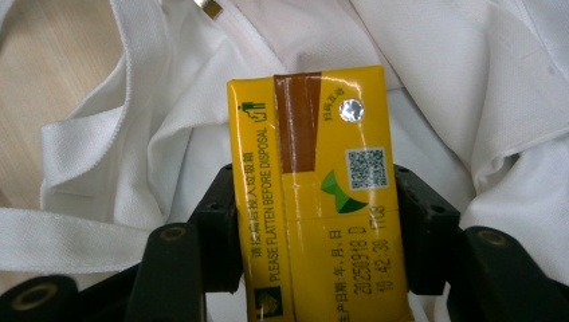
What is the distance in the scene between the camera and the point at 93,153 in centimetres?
11.9

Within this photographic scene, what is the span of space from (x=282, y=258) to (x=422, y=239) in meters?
0.033

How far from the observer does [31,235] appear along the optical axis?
4.49 inches

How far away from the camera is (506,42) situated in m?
0.144

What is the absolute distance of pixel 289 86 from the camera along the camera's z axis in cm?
6.0

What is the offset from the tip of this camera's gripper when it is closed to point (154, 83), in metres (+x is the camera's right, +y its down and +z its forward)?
(-0.065, -0.040, 0.014)

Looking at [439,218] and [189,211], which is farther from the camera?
[189,211]

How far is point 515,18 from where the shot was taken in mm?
146

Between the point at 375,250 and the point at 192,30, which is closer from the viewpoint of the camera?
the point at 375,250

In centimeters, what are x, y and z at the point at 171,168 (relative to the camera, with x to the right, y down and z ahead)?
(-6.1, 0.4, 15.8)

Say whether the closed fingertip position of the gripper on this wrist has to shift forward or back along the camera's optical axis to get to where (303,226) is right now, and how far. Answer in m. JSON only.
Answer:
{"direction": "back", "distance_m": 0.051}

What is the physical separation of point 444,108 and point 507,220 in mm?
67

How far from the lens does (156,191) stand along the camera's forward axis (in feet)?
0.492

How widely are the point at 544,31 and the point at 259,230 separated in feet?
0.584

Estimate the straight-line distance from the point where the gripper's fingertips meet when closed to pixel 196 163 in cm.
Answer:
7.9

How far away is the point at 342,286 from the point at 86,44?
0.638 ft

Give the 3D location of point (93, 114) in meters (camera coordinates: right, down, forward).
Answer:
(-0.083, -0.020, 0.126)

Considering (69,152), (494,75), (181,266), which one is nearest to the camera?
(181,266)

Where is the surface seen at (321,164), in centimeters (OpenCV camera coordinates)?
(0.8, 0.1, 6.1)

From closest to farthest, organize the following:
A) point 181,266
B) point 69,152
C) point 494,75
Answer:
point 181,266
point 69,152
point 494,75

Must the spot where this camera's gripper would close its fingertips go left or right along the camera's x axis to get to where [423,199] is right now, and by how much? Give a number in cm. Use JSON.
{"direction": "right", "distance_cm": 2.5}

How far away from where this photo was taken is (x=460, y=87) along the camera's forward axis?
0.160m

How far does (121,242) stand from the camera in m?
0.128

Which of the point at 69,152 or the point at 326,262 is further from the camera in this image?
the point at 69,152

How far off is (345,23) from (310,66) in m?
0.041

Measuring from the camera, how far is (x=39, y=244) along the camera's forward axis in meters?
0.114

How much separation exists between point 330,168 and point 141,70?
0.302ft
